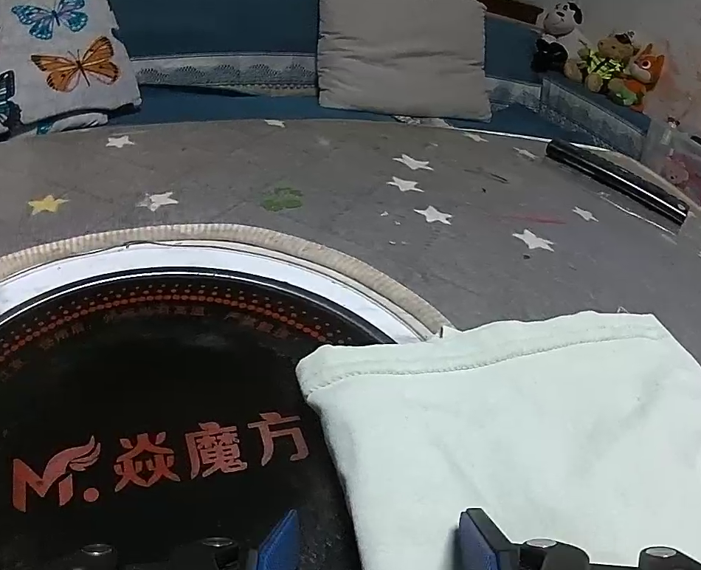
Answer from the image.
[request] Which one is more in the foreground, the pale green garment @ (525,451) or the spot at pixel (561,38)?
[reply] pale green garment @ (525,451)
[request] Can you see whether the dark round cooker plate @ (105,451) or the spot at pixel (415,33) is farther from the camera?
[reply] spot at pixel (415,33)
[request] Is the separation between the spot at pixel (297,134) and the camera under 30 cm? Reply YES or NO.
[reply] NO
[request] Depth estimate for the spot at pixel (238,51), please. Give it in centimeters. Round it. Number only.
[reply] 164
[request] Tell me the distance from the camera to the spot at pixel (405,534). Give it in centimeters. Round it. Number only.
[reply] 15
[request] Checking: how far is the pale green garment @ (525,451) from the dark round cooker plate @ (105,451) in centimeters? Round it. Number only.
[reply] 15
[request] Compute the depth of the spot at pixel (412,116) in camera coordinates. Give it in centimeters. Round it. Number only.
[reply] 172
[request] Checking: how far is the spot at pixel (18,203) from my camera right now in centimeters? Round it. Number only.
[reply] 31
